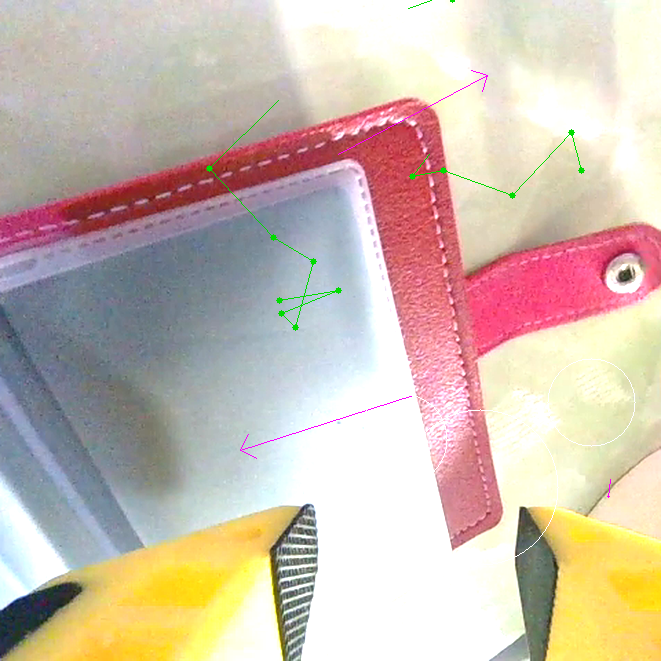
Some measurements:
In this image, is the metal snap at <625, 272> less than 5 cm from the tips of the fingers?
no
